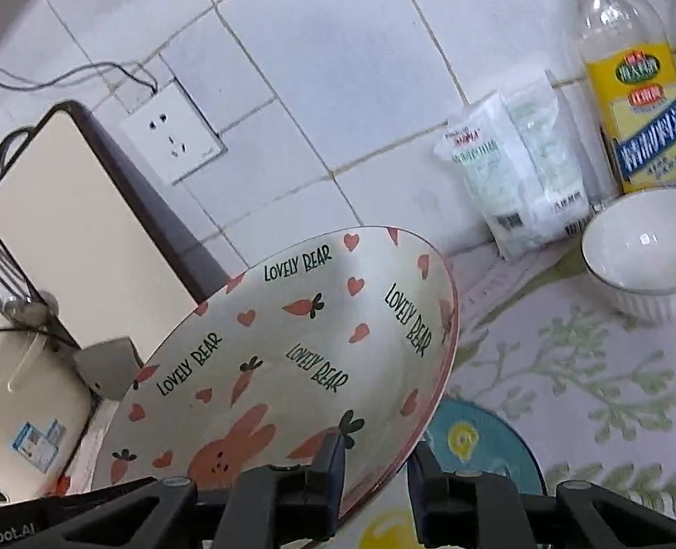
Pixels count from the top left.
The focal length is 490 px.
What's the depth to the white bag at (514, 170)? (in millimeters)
398

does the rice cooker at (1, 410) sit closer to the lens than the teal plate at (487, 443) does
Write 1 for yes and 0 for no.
0

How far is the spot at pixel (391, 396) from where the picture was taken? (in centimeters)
17.0

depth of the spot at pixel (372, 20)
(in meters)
0.381

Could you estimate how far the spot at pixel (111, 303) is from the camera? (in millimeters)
601

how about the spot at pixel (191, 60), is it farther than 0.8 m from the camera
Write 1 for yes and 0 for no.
0

